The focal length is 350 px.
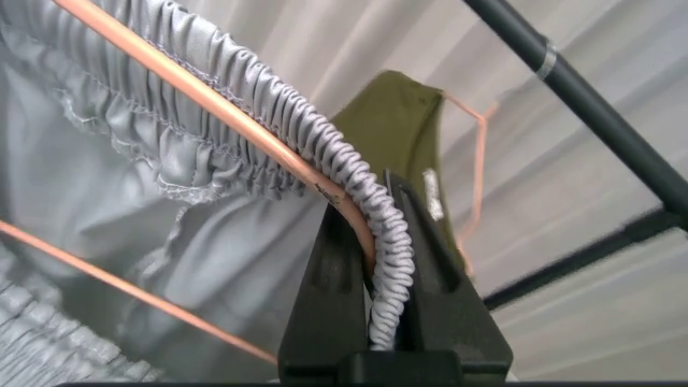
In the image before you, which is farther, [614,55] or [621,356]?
[621,356]

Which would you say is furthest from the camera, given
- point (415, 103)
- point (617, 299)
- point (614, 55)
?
point (617, 299)

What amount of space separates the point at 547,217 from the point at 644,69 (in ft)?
1.461

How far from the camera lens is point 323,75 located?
1210 mm

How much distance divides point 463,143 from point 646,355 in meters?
0.854

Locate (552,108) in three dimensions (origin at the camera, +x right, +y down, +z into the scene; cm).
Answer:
(55.9, -22.7, 90.9)

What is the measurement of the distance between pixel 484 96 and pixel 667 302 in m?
0.777

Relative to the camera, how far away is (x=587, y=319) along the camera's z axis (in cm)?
109.3

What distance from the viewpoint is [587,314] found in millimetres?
1086

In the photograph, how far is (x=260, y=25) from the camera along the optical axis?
1.256 m

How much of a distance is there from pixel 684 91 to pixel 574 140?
22.8cm

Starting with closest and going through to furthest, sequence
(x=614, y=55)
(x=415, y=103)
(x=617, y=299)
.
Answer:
(x=415, y=103)
(x=614, y=55)
(x=617, y=299)

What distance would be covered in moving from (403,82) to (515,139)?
0.640 m

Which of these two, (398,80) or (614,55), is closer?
(398,80)

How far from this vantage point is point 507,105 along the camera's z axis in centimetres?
96.4

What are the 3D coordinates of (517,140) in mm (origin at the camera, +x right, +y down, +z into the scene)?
(503, -152, 980)

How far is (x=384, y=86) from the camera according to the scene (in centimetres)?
51.6

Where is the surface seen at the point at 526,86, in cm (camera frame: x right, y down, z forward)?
(49.5, -28.6, 91.9)

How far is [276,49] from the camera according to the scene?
1267mm

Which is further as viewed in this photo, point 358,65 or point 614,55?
point 358,65

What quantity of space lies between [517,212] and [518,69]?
42.7cm

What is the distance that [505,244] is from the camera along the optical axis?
1.141 meters

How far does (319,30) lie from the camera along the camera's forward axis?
3.784 feet
